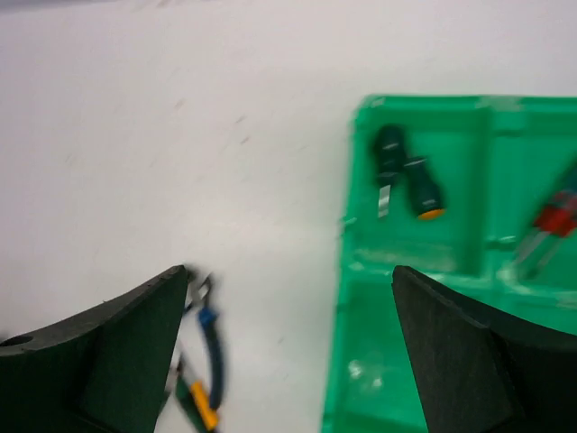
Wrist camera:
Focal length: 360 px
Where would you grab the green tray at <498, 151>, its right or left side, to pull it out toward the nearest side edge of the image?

Right

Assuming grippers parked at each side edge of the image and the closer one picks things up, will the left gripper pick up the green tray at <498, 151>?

No

